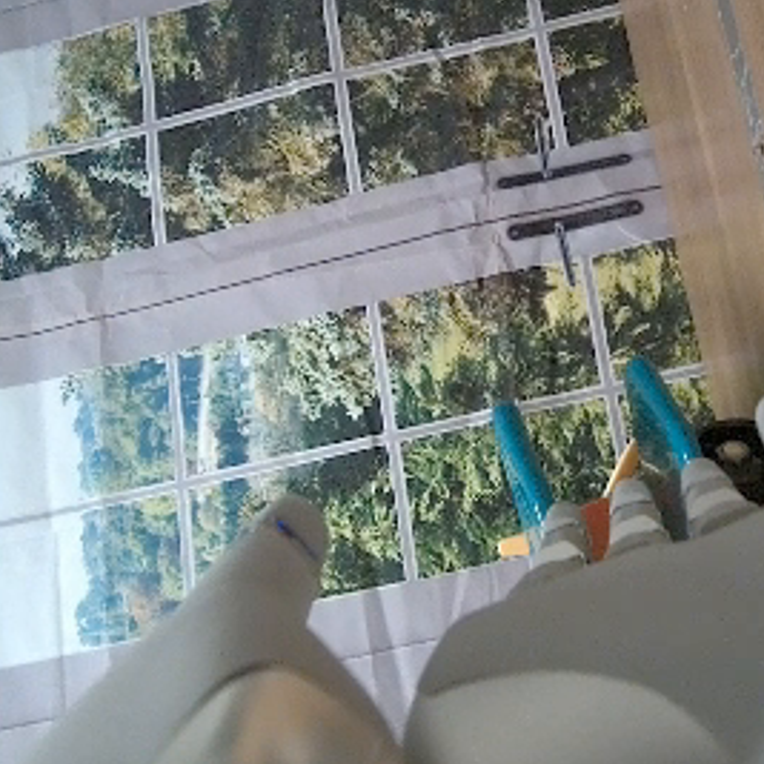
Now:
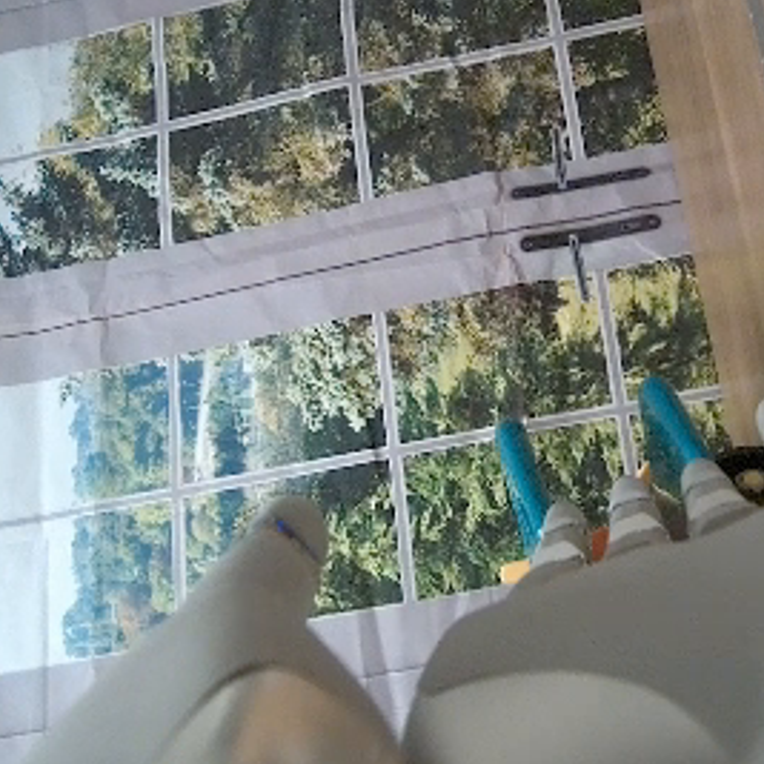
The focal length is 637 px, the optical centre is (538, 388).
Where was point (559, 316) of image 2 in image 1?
[547, 301]
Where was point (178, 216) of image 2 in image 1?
[171, 214]
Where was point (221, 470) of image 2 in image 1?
[224, 461]
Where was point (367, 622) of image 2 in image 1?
[372, 601]
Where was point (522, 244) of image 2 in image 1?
[509, 233]
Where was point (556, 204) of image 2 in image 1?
[541, 193]
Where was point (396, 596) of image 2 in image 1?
[398, 576]
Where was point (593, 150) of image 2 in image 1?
[575, 138]
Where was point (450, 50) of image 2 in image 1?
[433, 43]
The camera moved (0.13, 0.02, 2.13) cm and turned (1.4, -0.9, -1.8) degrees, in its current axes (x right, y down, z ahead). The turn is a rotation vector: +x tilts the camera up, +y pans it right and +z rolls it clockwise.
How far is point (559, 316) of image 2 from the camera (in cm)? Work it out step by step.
Match in image 1: (547, 301)
Lens distortion: small
Without the rotation = (547, 301) rotated by (-1.4, 0.9, 1.8) degrees = (559, 317)
Shift in y = 317 - 316 = 1 px, too small to triangulate
Estimated depth ~ 55.4 cm
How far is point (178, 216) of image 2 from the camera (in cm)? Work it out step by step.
Match in image 1: (171, 214)
Lens distortion: small, but non-square pixels can throw off triangulation
Estimated depth ~ 60.8 cm
